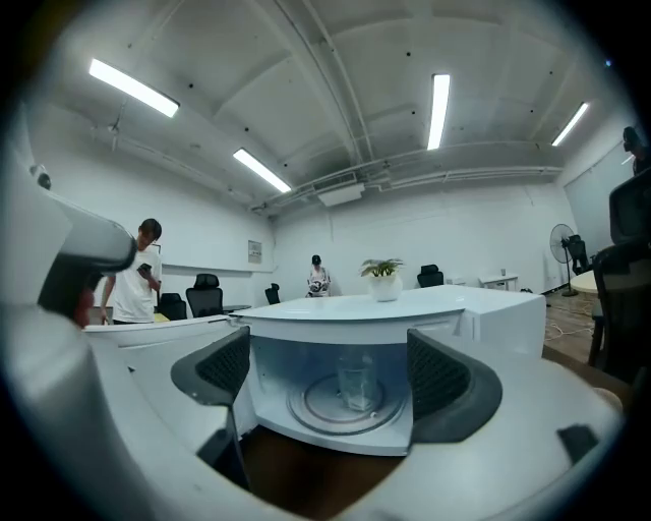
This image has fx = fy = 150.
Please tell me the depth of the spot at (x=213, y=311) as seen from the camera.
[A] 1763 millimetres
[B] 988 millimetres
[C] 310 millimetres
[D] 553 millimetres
[A]
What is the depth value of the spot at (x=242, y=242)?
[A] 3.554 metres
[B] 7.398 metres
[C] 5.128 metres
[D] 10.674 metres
[A]
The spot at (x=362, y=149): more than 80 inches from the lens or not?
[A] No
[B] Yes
[B]
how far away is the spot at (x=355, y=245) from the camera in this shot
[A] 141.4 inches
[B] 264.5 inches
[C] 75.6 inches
[A]
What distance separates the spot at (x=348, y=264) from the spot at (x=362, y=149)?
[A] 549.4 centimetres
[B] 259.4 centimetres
[B]
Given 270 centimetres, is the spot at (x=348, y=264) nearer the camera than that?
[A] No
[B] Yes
[A]
